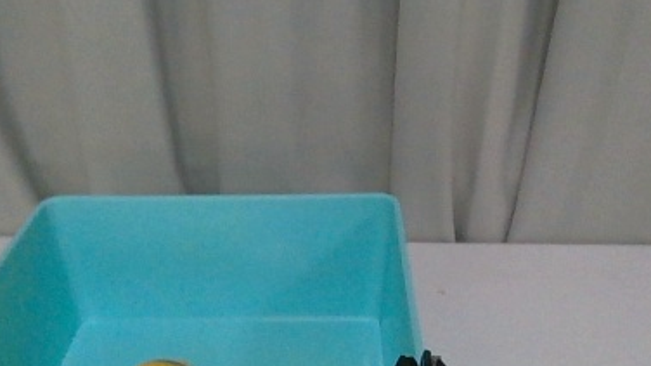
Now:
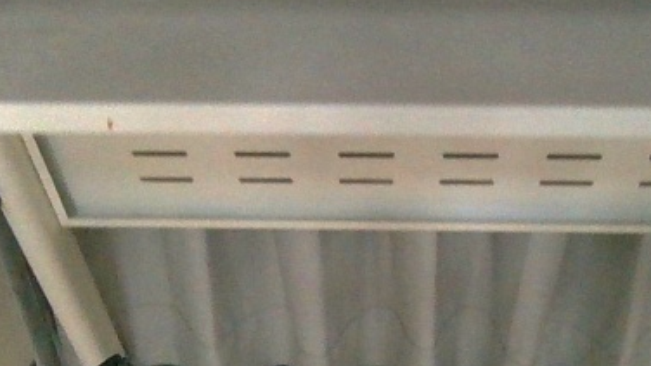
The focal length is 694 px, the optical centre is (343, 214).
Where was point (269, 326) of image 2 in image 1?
hidden
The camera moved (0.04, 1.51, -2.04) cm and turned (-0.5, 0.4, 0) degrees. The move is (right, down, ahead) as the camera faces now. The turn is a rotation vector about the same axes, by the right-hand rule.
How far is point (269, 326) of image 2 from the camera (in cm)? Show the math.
Same point in image 1: hidden, so can't triangulate
Depth ≈ 78.3 cm
